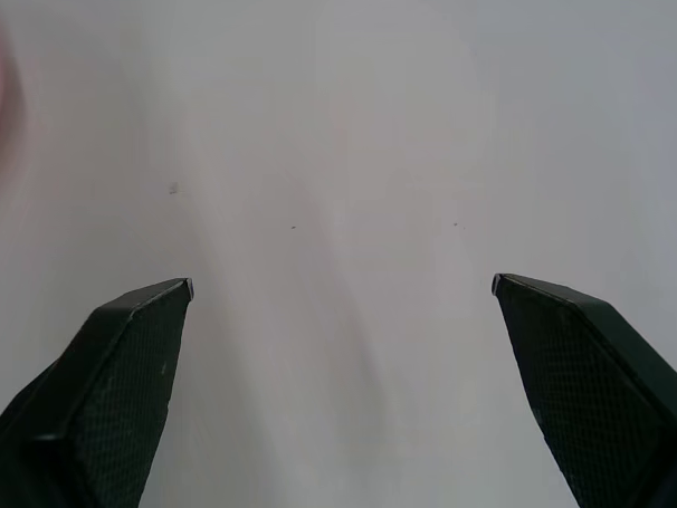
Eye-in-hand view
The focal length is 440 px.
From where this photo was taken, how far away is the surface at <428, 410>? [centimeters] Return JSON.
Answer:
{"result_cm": 17.5}
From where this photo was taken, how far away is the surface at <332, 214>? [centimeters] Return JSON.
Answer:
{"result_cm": 19.4}
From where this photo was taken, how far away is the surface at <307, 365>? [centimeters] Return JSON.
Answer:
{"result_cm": 17.4}
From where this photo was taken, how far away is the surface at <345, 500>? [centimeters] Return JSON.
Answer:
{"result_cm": 15.9}
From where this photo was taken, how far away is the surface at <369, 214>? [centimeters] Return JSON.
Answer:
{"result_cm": 19.8}
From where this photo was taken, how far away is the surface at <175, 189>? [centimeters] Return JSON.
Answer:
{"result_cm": 18.4}
